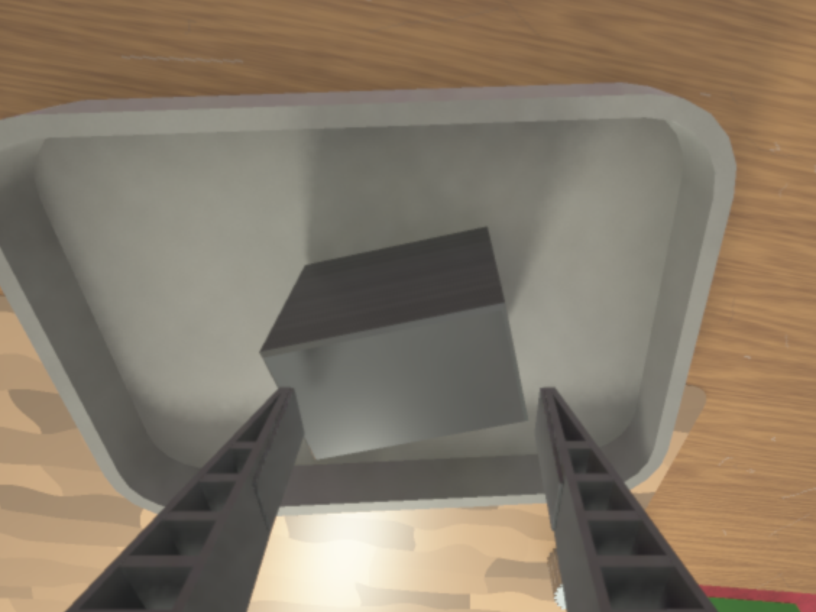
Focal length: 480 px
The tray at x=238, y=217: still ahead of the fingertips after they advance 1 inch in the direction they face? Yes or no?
yes

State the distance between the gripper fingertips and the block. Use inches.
about 0.7 inches

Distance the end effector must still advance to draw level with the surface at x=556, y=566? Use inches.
about 2.1 inches

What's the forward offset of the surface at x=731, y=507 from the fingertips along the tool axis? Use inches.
about 2.7 inches

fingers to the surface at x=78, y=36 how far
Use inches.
about 5.9 inches

